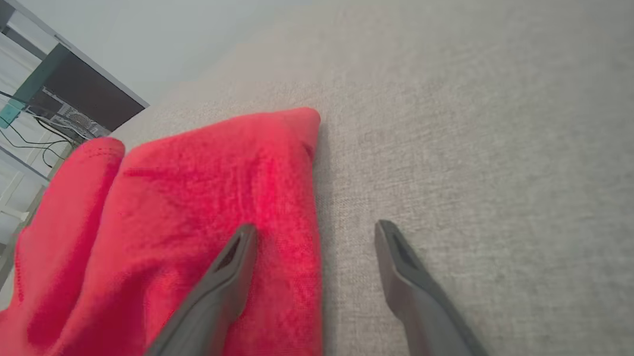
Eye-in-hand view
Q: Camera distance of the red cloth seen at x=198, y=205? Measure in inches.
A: 4.5 in from the camera.
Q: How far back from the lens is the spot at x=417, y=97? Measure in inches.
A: Depth: 4.9 in.
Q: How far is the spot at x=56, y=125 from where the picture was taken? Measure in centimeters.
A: Around 113.0 cm.
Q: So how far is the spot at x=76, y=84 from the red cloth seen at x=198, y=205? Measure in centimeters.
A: About 151.8 cm, straight-line.
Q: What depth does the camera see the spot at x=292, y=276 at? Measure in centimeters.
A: I'd estimate 9.6 cm.
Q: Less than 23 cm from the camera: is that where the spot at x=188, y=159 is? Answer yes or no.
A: Yes
